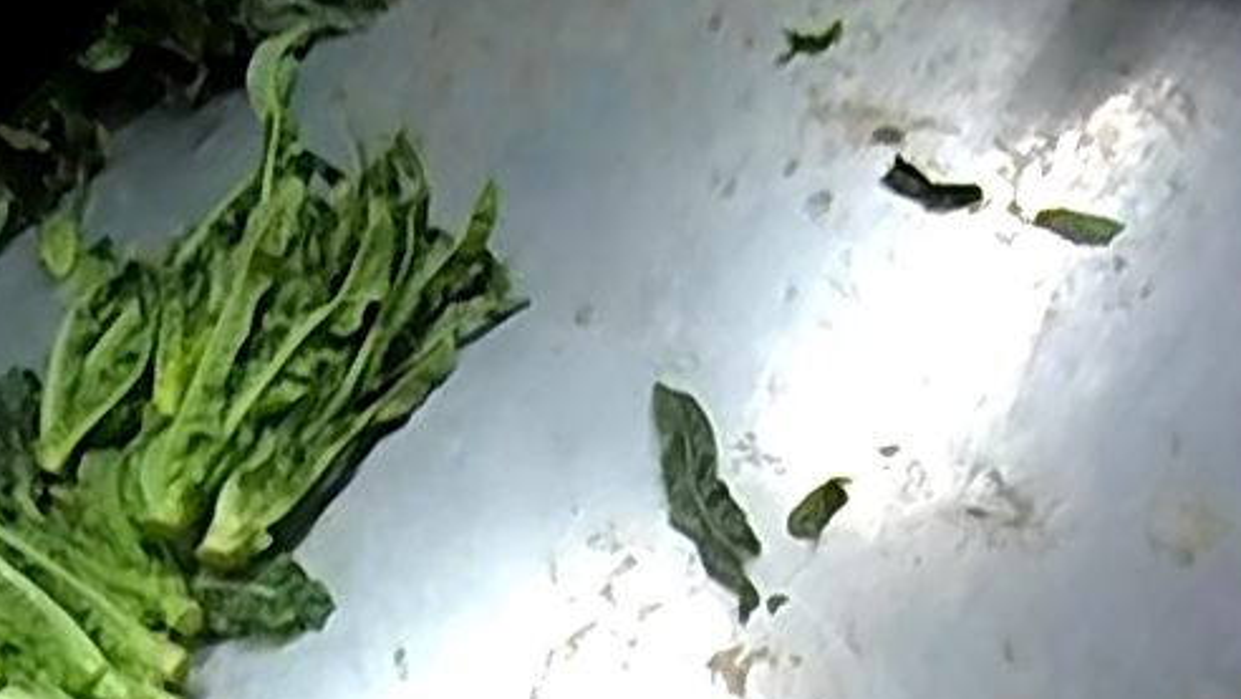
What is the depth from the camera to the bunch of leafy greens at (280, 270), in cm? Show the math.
Edge pixels: (405, 135), (66, 481)
Actual size across the view ≈ 22.2 cm
Apparent size = √((405 - 66)² + (481 - 135)²) = 484 px
Focal length ≈ 1430 px
Depth = focal length × actual size / apparent size = 1430 × 22.2 / 484 = 65.6 cm
